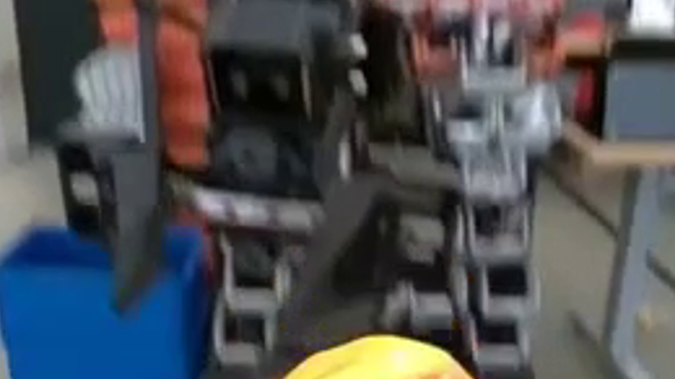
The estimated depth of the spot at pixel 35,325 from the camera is 7.1ft.
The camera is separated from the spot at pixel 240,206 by 1.2ft.
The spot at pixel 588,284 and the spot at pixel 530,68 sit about 4.3ft from each other.
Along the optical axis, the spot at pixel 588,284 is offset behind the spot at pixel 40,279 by 3.7ft.
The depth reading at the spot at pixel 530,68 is 7.2ft.
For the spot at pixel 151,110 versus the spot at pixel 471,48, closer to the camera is the spot at pixel 471,48.
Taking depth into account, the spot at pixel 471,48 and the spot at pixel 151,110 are 3.2ft apart.
